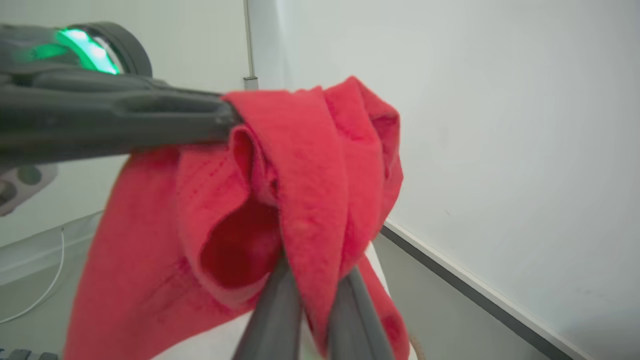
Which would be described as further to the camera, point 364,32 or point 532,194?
point 364,32

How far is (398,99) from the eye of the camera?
59.9 centimetres

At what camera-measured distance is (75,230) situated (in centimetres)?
59.6

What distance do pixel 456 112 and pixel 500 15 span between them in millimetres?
172

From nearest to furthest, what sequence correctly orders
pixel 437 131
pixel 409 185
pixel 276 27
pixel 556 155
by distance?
pixel 556 155 → pixel 437 131 → pixel 409 185 → pixel 276 27

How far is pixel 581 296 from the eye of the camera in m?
0.430

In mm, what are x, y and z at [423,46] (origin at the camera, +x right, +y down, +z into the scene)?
(221, -324, 505)

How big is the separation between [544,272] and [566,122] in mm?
298

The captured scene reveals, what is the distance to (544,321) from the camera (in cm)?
50.1

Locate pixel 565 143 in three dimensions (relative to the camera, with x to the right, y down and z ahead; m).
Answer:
(0.404, -0.091, 0.378)

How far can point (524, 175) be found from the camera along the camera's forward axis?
444mm

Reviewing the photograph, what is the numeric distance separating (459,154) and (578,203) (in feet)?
0.719

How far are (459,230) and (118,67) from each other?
0.672m

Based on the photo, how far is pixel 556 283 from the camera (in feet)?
1.509

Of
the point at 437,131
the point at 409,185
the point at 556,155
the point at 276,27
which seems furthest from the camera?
the point at 276,27

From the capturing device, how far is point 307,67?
82.5 centimetres

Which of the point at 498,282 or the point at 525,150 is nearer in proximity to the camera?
the point at 525,150

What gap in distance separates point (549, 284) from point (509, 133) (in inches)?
12.54

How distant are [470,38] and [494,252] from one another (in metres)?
0.448

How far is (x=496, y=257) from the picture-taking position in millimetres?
544

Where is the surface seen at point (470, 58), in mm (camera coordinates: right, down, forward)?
(285, -264, 444)

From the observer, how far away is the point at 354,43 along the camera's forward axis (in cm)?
64.2

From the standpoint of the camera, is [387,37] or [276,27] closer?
[387,37]
